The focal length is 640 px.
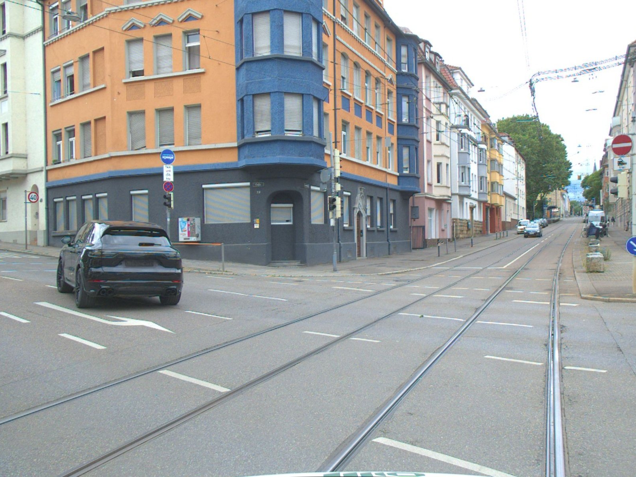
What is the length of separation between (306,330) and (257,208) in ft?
59.7

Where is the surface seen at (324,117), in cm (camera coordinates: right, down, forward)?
(33, -577, 3199)

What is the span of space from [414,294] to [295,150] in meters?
12.5

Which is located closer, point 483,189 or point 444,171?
point 444,171

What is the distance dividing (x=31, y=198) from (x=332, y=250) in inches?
640

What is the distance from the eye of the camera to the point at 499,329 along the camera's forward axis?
34.3 ft

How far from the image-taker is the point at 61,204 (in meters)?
36.0

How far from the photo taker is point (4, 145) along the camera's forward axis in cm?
3867

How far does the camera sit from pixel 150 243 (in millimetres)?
12065

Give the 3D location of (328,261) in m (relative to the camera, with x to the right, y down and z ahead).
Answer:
(0.50, 1.05, 31.12)

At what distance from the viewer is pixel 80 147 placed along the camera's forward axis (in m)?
34.0

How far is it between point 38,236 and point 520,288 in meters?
30.1

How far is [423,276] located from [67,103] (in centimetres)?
2244

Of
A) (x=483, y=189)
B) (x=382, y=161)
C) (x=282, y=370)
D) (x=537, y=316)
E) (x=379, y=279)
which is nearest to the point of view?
(x=282, y=370)

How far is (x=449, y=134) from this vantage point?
195 feet

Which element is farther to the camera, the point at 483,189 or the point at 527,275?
the point at 483,189

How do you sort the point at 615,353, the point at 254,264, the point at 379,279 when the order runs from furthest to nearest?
the point at 254,264
the point at 379,279
the point at 615,353

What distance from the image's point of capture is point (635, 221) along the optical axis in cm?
6188

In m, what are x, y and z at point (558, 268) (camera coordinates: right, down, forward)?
(9.90, 1.17, 26.07)

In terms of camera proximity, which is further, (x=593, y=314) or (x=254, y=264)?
(x=254, y=264)

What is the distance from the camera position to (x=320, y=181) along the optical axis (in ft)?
100

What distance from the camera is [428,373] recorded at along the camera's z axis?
24.6ft

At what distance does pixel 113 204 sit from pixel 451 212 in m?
39.0
